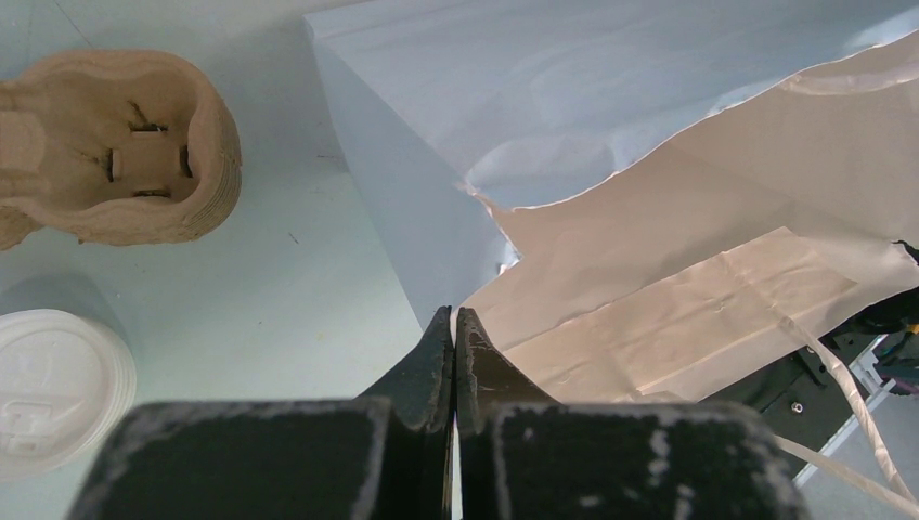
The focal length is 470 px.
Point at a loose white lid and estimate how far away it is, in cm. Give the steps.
Pixel: (53, 390)
Edges: (68, 313), (68, 462)
Span in pixels = 462 - 313 = 149 px
True span ≈ 8.6 cm
Depth = focal length * true span / span in pixels = 470 * 8.6 / 149 = 27.1 cm
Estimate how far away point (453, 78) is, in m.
0.164
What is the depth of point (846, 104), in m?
0.202
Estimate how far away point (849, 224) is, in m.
0.219
